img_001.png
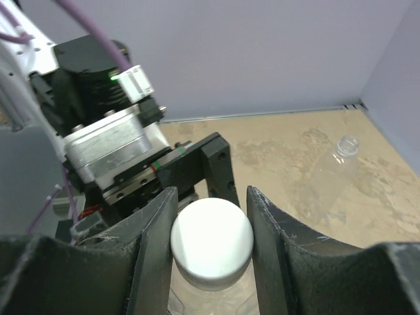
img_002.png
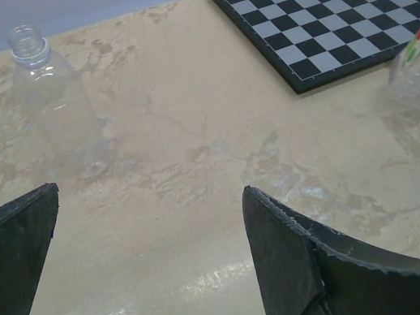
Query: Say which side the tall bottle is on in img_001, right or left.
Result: right
